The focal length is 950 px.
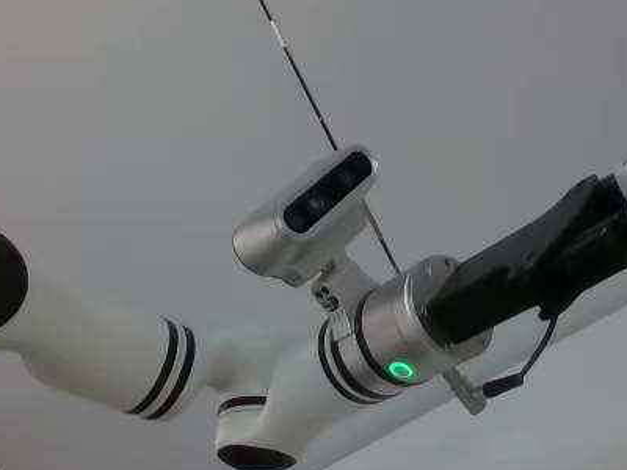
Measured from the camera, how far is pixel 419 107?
2.891 feet

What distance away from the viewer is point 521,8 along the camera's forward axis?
878 millimetres

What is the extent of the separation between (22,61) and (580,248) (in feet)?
1.893

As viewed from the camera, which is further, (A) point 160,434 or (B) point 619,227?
(A) point 160,434

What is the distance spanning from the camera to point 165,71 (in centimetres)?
85.6

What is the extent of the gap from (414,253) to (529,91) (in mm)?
189

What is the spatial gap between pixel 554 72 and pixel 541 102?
0.100 ft

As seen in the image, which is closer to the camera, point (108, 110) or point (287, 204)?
point (287, 204)

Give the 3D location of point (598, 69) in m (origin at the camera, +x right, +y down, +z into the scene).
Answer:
(0.272, -0.159, 0.889)

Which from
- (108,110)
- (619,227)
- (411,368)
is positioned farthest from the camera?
(108,110)

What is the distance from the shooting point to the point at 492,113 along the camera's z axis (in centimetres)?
88.7

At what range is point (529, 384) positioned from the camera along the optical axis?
2.753ft

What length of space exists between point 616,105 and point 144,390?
0.550 m

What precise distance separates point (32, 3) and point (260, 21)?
0.194 meters

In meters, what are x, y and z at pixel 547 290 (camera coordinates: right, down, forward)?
(0.111, 0.027, 0.445)

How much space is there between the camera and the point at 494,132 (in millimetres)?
889

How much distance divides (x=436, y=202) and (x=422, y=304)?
0.411 m

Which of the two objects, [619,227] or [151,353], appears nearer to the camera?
[619,227]

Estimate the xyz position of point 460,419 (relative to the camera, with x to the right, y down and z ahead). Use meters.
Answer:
(0.130, 0.164, 0.839)

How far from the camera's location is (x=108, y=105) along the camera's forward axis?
0.854 m

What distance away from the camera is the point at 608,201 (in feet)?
1.441

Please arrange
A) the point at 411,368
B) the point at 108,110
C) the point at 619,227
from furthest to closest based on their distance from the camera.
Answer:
the point at 108,110 → the point at 411,368 → the point at 619,227

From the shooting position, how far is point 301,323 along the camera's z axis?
889mm
